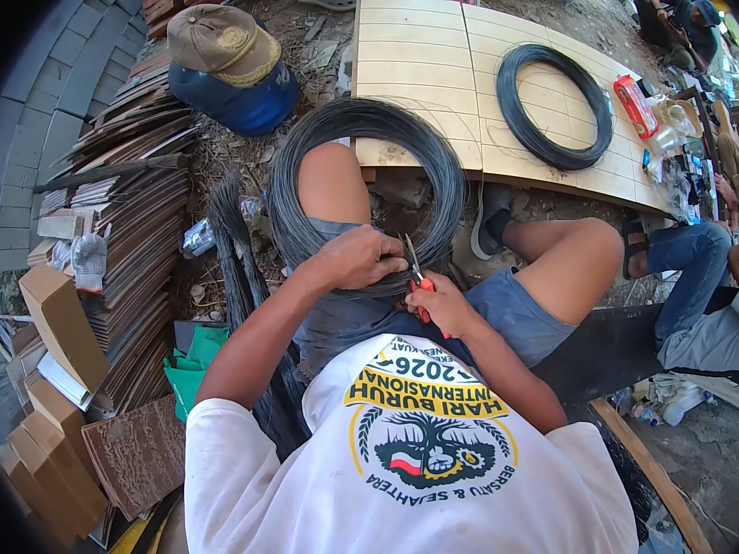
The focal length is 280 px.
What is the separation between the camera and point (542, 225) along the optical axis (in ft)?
1.536

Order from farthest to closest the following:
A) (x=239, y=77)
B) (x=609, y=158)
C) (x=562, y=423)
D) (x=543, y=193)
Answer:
(x=543, y=193), (x=609, y=158), (x=239, y=77), (x=562, y=423)

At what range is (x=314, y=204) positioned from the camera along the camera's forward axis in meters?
0.424

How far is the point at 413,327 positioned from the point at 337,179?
283 mm

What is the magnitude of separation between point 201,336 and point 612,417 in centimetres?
128.0

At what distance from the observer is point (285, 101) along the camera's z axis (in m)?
0.686

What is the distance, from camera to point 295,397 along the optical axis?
0.577 metres

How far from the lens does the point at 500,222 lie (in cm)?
68.9

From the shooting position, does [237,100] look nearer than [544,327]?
No

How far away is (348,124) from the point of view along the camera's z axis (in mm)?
469

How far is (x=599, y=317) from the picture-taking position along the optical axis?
0.619 m

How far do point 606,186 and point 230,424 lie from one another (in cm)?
87.8

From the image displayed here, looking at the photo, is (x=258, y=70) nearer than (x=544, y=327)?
No

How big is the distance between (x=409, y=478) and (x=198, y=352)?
55.0cm

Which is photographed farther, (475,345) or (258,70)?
(258,70)

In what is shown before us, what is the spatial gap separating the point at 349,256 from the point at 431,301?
131 millimetres

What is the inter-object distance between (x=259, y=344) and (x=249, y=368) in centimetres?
3.4

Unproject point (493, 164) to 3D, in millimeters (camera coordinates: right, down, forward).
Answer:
(249, -232, 504)

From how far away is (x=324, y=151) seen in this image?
43.0 cm

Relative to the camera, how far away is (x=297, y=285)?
34.8 cm

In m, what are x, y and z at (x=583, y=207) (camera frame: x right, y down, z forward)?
(0.767, -0.259, 0.786)

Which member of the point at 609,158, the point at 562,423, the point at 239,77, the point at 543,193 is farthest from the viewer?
the point at 543,193

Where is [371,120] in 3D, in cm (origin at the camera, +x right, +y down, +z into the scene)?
(0.0, -29.0, 46.8)
